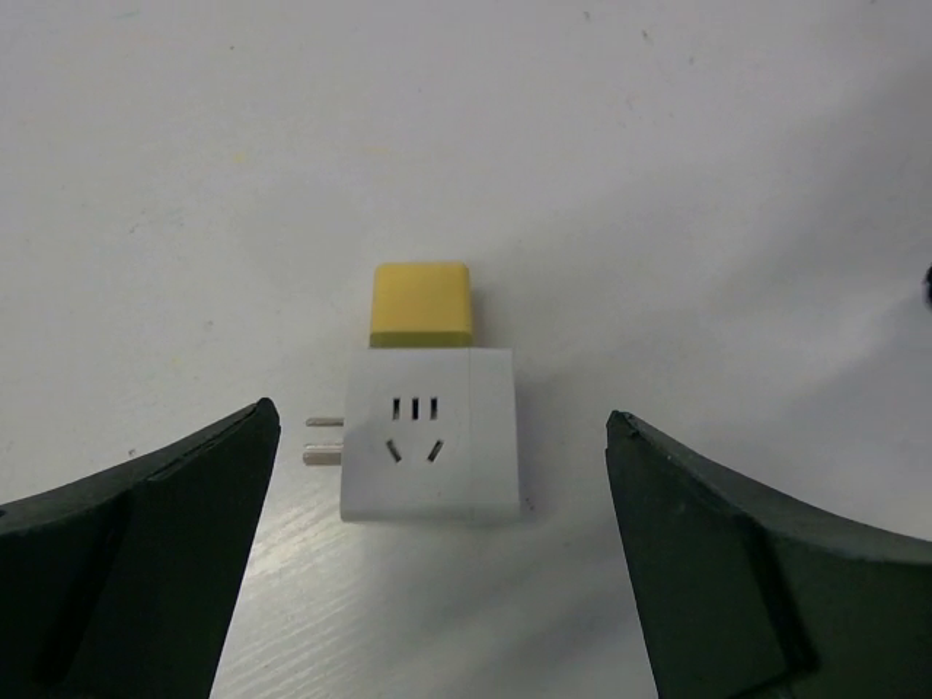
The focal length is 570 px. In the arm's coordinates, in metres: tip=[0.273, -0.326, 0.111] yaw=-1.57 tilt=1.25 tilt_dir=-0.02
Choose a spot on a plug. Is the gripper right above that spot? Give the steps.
Plug: at (428, 450)
Where the gripper would land: (440, 453)
Error right in the picture: about -0.004 m
Error up in the picture: about 0.001 m
Picture right, in the arm's axes = (cos(yaw), sin(yaw)) = (cos(-1.57), sin(-1.57)) = (0.001, -1.000)
Picture up, in the arm's axes = (-sin(yaw), cos(yaw)) = (1.000, 0.001)
Move = error right * picture right + error up * picture up = -0.004 * (0.001, -1.000) + 0.001 * (1.000, 0.001) = (0.001, 0.004) m
New position = tip + move = (0.273, -0.326) + (0.001, 0.004) = (0.274, -0.322) m
Distance to move = sqrt(0.001^2 + 0.004^2) = 0.004 m
Lined up (within 0.02 m)? 0.004 < 0.02, so yes
